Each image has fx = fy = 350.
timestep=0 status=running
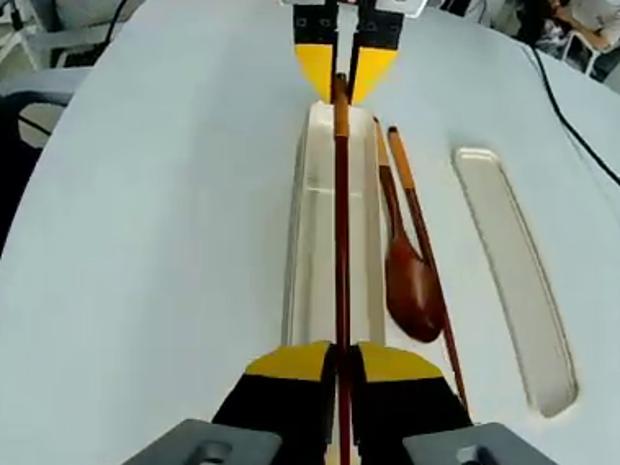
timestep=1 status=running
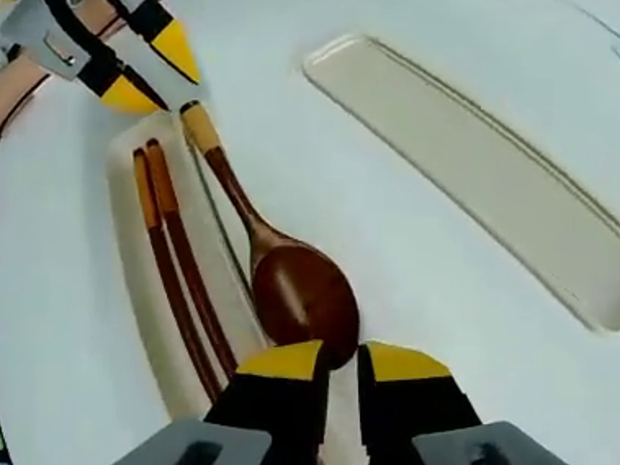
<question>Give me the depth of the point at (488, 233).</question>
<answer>Around 5.6 inches.</answer>
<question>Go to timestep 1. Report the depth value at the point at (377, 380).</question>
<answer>Around 3.2 inches.</answer>
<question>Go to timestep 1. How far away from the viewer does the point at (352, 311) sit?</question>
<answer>Around 5.2 inches.</answer>
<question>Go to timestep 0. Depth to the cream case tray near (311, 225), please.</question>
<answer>Around 8.6 inches.</answer>
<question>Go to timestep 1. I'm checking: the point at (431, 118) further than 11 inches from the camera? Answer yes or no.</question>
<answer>No.</answer>
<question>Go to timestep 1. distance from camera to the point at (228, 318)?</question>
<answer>Around 6.0 inches.</answer>
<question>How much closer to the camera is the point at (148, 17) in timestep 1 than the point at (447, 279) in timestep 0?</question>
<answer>2.7 inches.</answer>
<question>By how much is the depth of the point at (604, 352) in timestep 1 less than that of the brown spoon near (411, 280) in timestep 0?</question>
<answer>3.8 inches.</answer>
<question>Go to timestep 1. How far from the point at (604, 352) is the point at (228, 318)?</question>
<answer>Around 6.9 inches.</answer>
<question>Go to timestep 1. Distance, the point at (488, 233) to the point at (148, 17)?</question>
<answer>Around 8.6 inches.</answer>
